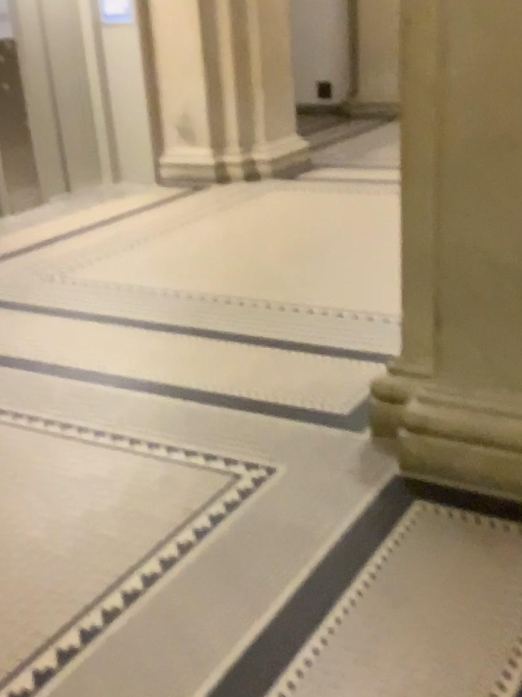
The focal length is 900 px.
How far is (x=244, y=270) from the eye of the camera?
493cm

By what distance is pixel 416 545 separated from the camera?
94.8 inches

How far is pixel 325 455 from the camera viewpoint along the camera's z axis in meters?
2.93

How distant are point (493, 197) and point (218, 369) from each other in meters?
1.55

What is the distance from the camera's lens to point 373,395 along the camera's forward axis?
116 inches

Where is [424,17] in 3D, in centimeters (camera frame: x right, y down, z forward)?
(45, -92, 250)

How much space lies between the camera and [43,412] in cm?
338

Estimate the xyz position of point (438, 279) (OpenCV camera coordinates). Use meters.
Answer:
(0.52, -0.20, 2.64)

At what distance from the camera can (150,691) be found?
194 centimetres

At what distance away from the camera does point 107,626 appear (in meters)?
2.16

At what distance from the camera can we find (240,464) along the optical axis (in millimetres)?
2909

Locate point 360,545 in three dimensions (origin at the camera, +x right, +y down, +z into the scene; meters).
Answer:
(0.27, 0.53, 2.42)

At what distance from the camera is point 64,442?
123 inches

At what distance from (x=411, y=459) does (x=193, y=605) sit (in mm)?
863
